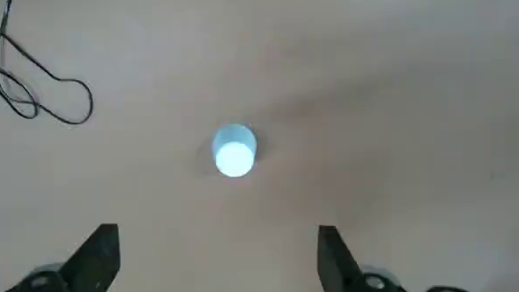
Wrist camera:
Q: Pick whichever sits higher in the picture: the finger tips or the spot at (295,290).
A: In the picture, the finger tips appear higher than the spot at (295,290).
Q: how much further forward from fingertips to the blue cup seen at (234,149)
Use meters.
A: The blue cup seen at (234,149): 0.360 meters.
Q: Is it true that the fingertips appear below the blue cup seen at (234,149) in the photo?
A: Yes.
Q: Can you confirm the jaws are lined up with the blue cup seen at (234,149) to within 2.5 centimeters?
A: No
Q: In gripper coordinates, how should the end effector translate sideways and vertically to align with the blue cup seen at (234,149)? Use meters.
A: The gripper should go 0.004 meters to the left and 0.039 meters down.
